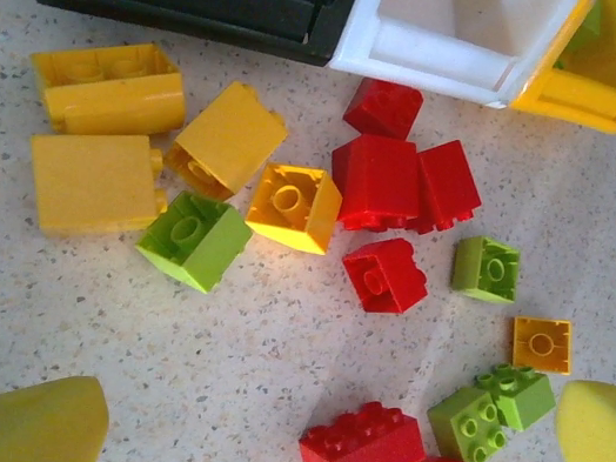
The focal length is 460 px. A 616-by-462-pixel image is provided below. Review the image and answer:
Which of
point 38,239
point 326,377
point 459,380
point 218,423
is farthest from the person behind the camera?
point 459,380

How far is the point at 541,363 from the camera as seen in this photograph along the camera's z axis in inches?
10.72

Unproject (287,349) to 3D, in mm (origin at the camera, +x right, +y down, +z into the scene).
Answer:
(-10, 57, 219)

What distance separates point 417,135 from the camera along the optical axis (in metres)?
0.273

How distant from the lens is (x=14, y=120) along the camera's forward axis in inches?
7.16

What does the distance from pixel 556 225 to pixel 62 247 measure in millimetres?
308

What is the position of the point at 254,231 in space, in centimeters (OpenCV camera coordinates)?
(-2.5, 0.0, 22.0)

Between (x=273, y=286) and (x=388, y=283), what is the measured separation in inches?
2.15

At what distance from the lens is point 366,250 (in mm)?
221

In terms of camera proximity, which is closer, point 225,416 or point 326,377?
point 225,416

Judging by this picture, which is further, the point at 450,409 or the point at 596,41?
the point at 596,41

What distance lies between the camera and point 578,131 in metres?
0.348

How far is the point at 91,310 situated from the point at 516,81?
247mm

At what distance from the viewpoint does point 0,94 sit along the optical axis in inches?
7.12

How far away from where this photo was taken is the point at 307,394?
221mm

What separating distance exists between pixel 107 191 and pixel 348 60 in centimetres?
12.3

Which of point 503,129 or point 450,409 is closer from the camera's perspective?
point 450,409

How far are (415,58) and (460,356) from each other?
0.555ft

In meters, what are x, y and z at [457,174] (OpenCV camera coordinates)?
(0.080, -0.030, 0.241)

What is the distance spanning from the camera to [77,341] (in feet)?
0.594

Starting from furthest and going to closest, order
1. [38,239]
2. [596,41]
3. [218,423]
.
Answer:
[596,41]
[218,423]
[38,239]

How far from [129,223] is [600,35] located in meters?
0.353

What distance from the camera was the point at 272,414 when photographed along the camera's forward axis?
0.695 feet
